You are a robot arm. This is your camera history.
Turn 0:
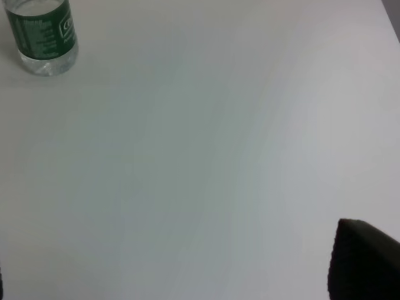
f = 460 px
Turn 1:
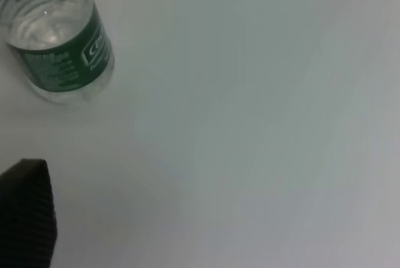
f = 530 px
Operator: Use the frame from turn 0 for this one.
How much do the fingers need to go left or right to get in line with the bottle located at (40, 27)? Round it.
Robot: It comes to 10 centimeters left.
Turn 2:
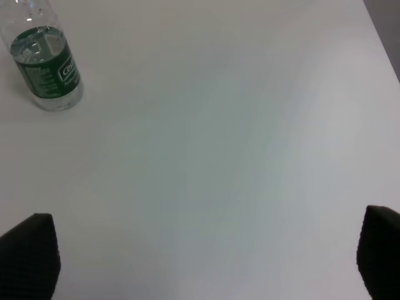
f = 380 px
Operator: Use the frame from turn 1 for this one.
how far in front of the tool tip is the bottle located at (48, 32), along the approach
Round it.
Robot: 19 centimeters ahead.
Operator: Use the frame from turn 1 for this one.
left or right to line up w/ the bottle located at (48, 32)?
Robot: Left, that's it.
